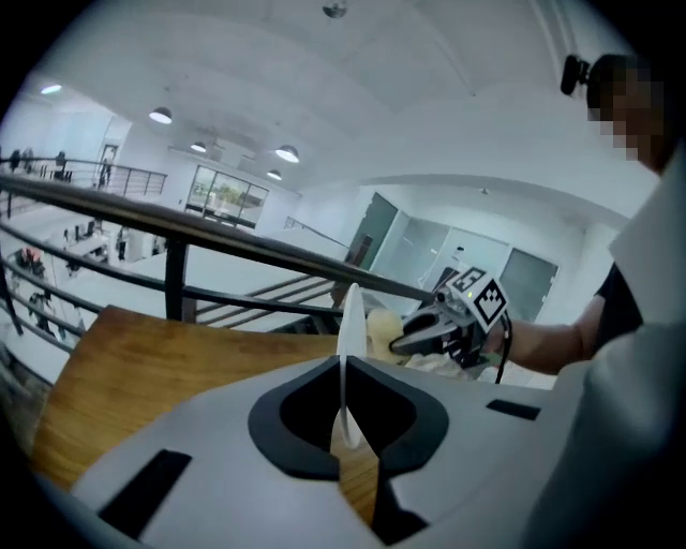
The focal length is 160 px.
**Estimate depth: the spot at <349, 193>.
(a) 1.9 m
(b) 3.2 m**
b

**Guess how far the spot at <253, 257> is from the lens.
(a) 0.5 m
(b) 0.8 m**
a

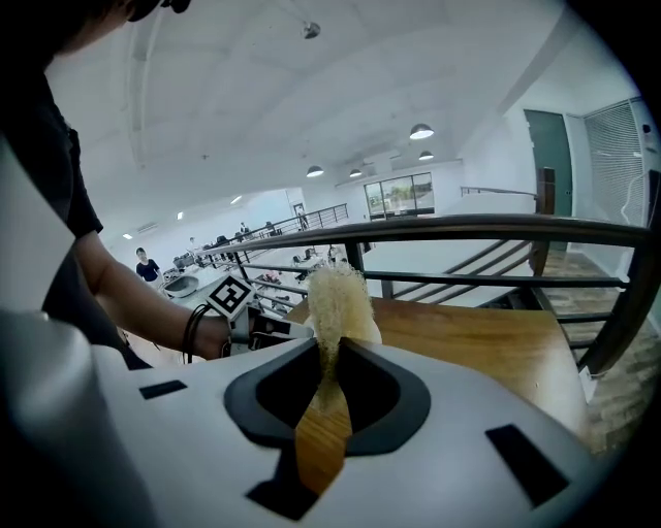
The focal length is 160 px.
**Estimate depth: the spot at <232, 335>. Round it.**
0.2 m.

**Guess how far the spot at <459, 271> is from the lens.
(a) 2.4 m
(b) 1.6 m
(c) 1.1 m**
b

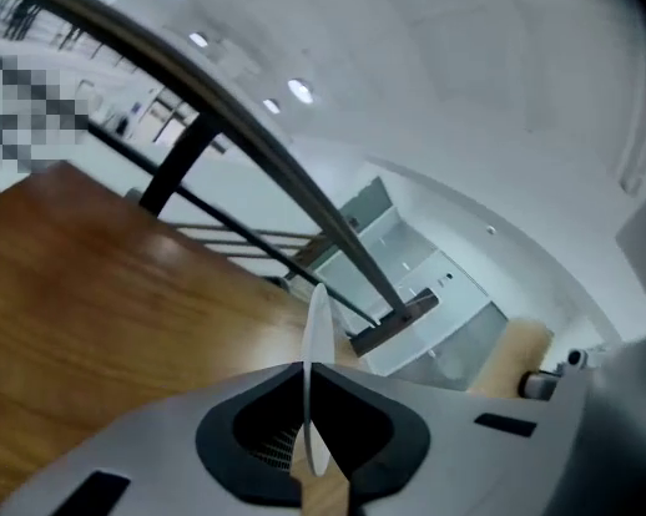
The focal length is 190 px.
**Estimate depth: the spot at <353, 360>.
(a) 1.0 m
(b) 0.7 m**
b

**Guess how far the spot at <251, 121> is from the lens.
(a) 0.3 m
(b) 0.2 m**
a

